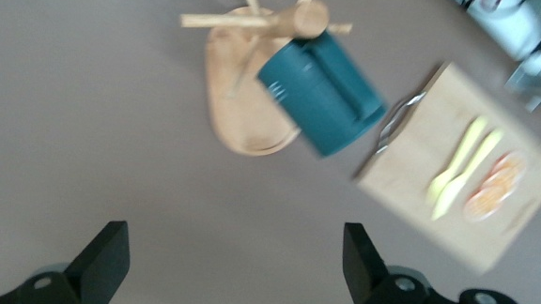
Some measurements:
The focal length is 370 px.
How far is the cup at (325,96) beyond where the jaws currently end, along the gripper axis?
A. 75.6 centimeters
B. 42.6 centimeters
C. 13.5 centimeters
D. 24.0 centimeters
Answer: C. 13.5 centimeters
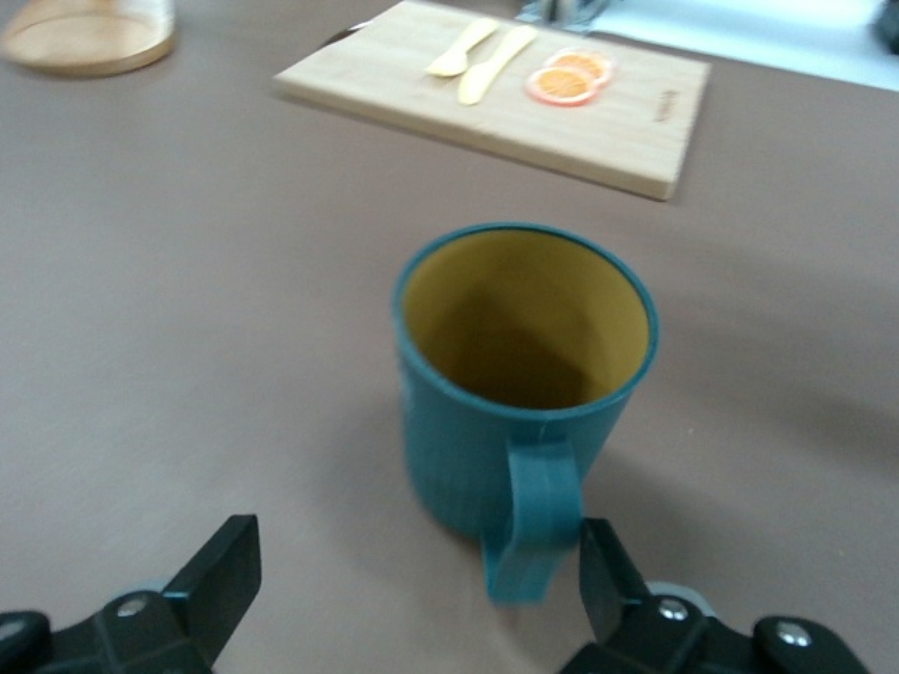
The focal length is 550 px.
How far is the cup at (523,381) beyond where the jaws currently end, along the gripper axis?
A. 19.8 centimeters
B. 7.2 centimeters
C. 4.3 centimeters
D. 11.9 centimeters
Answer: B. 7.2 centimeters
